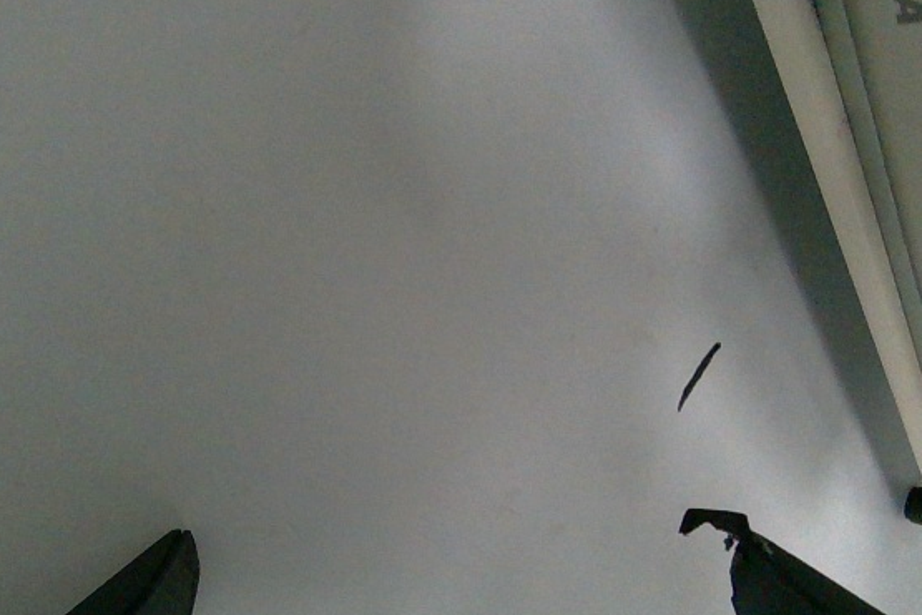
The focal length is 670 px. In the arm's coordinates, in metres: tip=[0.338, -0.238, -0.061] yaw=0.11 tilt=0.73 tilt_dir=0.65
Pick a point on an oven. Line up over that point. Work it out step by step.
Oven: at (856, 206)
Where the gripper would land: (368, 500)
Error right in the image ≈ 0.097 m
Error up in the image ≈ 0.056 m
Image right, in the arm's axes = (cos(yaw), sin(yaw)) = (cos(0.11), sin(0.11)) = (0.994, 0.110)
Image up, in the arm's axes = (-sin(yaw), cos(yaw)) = (-0.110, 0.994)
Move = error right × image right + error up × image up = 0.097 × (0.994, 0.110) + 0.056 × (-0.110, 0.994) = (0.090, 0.066) m
Target = tip + move = (0.338, -0.238) + (0.090, 0.066) = (0.428, -0.172) m
Distance to move = √(0.090² + 0.066²) = 0.112 m
Lined up already (within 0.02 m)? 0.112 ≥ 0.02, so no
